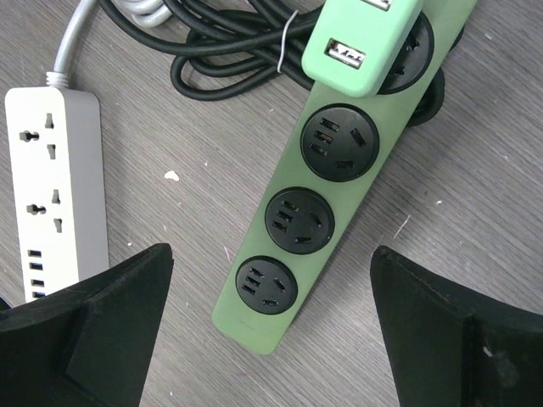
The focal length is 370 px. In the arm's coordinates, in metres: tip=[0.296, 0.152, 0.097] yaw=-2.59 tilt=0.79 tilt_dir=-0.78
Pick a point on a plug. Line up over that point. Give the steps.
Plug: pixel (363, 27)
Going straight down, the gripper lands at: (288, 233)
Gap right in the picture: about 0.036 m
Gap up in the picture: about 0.076 m
Picture right, in the arm's axes = (cos(yaw), sin(yaw)) = (cos(-2.59), sin(-2.59)) = (-0.852, -0.524)
Picture up, in the arm's axes = (-sin(yaw), cos(yaw)) = (0.524, -0.852)
Move = gap right * picture right + gap up * picture up = 0.036 * (-0.852, -0.524) + 0.076 * (0.524, -0.852) = (0.009, -0.084) m
Goal = tip + move = (0.296, 0.152) + (0.009, -0.084) = (0.305, 0.068) m
Distance to move = sqrt(0.009^2 + (-0.084)^2) = 0.084 m
Lined up before moving (within 0.02 m)? 0.084 >= 0.02, so no
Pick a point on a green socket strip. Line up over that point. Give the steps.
Green socket strip: pixel (273, 271)
Going straight down, the gripper lands at: (288, 233)
Gap right in the picture: about -0.009 m
Gap up in the picture: about -0.023 m
Picture right, in the arm's axes = (cos(yaw), sin(yaw)) = (cos(-2.59), sin(-2.59)) = (-0.852, -0.524)
Picture up, in the arm's axes = (-sin(yaw), cos(yaw)) = (0.524, -0.852)
Move = gap right * picture right + gap up * picture up = -0.009 * (-0.852, -0.524) + (-0.023) * (0.524, -0.852) = (-0.004, 0.024) m
Goal = tip + move = (0.296, 0.152) + (-0.004, 0.024) = (0.292, 0.176) m
Distance to move = sqrt((-0.004)^2 + 0.024^2) = 0.024 m
Lined up before moving (within 0.02 m)? 0.024 >= 0.02, so no
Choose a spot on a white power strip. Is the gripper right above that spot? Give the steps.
White power strip: pixel (53, 114)
Going straight down, the gripper lands at: (288, 233)
Gap right in the picture: about -0.154 m
Gap up in the picture: about 0.068 m
Picture right, in the arm's axes = (cos(yaw), sin(yaw)) = (cos(-2.59), sin(-2.59)) = (-0.852, -0.524)
Picture up, in the arm's axes = (-sin(yaw), cos(yaw)) = (0.524, -0.852)
Move = gap right * picture right + gap up * picture up = -0.154 * (-0.852, -0.524) + 0.068 * (0.524, -0.852) = (0.167, 0.023) m
Goal = tip + move = (0.296, 0.152) + (0.167, 0.023) = (0.463, 0.175) m
Distance to move = sqrt(0.167^2 + 0.023^2) = 0.169 m
Lined up (within 0.02 m)? 0.169 >= 0.02, so no
